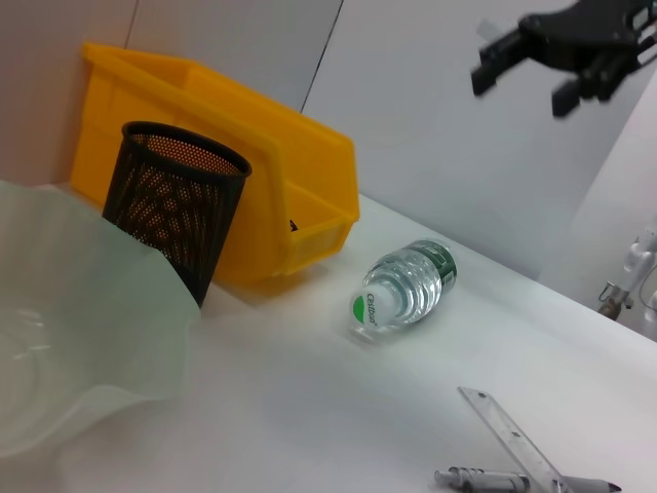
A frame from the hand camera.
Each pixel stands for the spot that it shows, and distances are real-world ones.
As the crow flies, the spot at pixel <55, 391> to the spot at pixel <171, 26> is 37 cm.
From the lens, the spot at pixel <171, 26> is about 56 cm away.
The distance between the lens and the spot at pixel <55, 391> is 31 cm.
